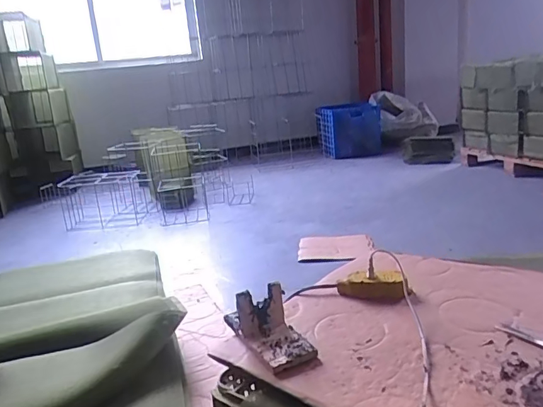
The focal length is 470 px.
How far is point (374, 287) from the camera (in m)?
0.889
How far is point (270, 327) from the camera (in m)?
0.745
